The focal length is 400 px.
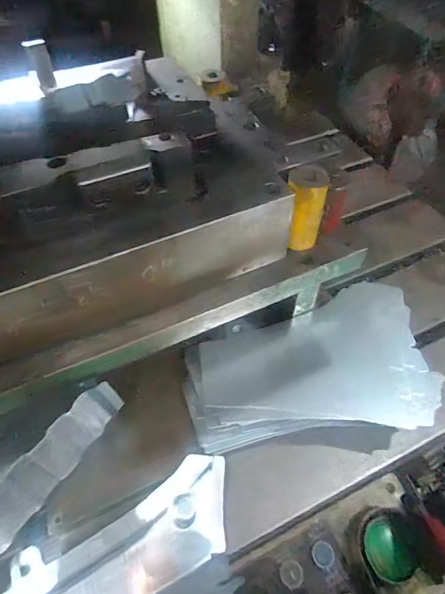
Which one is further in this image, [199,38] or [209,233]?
[199,38]

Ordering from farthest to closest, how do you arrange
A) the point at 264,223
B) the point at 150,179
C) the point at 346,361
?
1. the point at 346,361
2. the point at 264,223
3. the point at 150,179

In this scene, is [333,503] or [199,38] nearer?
[333,503]

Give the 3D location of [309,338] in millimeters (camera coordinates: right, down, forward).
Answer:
(136, 57, 641)

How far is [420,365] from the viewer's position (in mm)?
595

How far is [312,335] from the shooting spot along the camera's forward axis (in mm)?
641

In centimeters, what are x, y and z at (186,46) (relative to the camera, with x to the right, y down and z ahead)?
(-10.2, -71.4, 102.9)

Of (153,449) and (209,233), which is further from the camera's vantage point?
(153,449)

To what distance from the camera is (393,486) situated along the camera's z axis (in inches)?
25.65

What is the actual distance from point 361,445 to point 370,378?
0.319 feet

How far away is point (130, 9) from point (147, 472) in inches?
56.01

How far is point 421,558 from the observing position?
574 mm

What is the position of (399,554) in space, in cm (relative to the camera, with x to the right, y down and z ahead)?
(23.4, 33.1, 59.0)

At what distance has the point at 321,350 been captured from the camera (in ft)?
2.08

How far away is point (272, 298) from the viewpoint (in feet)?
1.84

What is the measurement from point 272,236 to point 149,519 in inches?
15.28

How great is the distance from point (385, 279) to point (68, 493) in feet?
2.20

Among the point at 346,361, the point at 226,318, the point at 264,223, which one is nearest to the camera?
the point at 264,223

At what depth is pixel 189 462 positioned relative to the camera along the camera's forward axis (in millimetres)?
571

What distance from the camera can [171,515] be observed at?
544 millimetres

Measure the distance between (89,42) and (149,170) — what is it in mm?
1260

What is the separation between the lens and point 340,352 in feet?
2.06

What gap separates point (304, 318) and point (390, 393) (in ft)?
0.52
